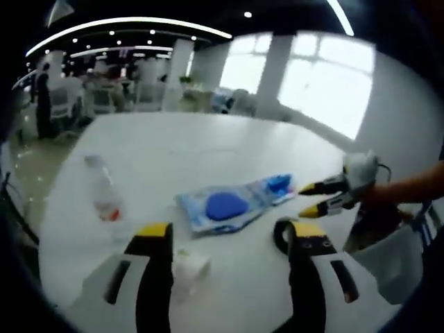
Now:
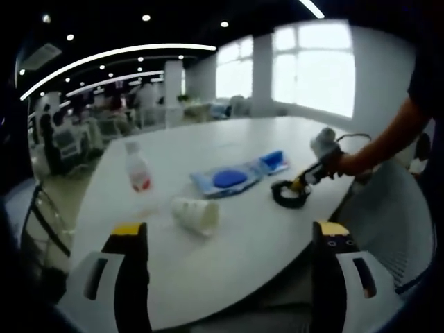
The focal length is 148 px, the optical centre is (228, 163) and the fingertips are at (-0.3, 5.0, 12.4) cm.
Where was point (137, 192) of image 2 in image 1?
[102, 221]
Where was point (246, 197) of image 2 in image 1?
[244, 237]
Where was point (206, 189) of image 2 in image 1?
[196, 221]
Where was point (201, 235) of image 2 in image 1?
[188, 294]
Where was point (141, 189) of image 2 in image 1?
[107, 219]
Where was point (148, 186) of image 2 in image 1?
[117, 217]
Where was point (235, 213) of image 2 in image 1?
[230, 260]
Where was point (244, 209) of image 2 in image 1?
[241, 257]
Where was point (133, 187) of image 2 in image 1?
[98, 215]
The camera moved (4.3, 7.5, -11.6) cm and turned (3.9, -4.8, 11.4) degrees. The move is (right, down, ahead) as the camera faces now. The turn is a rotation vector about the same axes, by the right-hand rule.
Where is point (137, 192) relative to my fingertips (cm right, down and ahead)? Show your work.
Match in image 1: (102, 221)
Lens distortion: too large to triangulate
Depth by eye ≈ 28.5 cm
Right of the camera ≈ -20.7 cm
Down from the camera ≈ 6.7 cm
Offset = (right, down, depth) - fingertips = (-20.7, 6.7, 28.5) - (-0.3, 5.0, 12.4) = (-20.4, 1.7, 16.1) cm
Between the fingers? no
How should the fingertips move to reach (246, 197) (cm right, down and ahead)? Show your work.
Match in image 1: (244, 237)
Lens distortion: too large to triangulate
Depth by eye ≈ 38.3 cm
Right of the camera ≈ 4.9 cm
Down from the camera ≈ 9.1 cm
Offset = (right, down, depth) - fingertips = (4.9, 9.1, 38.3) - (-0.3, 5.0, 12.4) = (5.2, 4.1, 25.9) cm
Between the fingers? no
